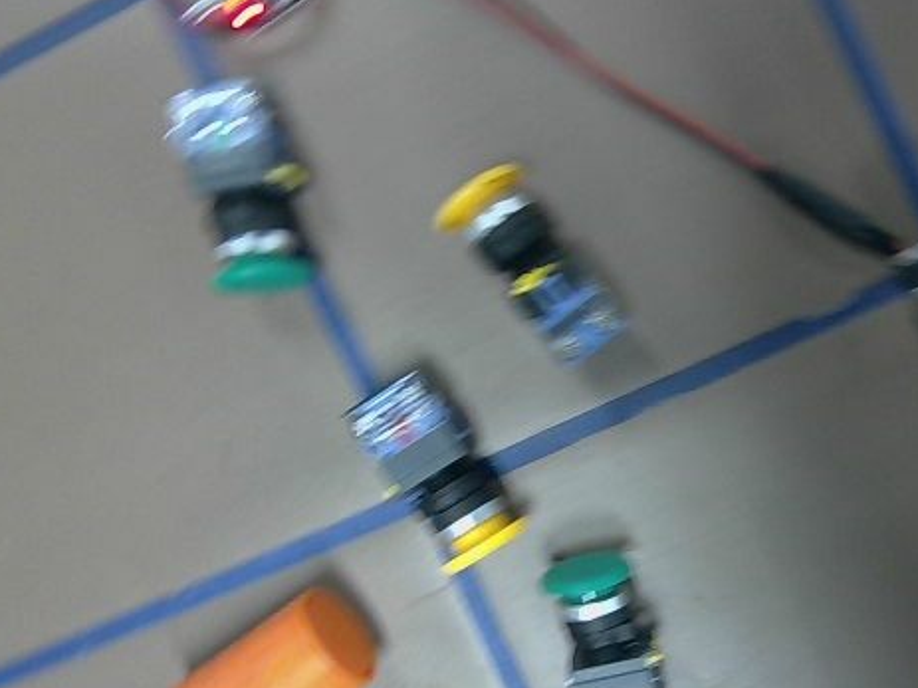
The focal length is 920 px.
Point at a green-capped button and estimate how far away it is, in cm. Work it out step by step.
Pixel: (585, 577)
Edges: (545, 588), (629, 567)
Span in the image = √((629 - 545)² + (588 - 567)²) = 87 px
Real span ≈ 3.4 cm
Distance = focal length × real span / span in the image = 920 × 3.4 / 87 = 36.0 cm
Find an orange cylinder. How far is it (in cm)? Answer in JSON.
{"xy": [308, 657], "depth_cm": 35.3}
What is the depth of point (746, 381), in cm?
37.8
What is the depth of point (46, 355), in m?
0.39
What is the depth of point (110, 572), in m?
0.40
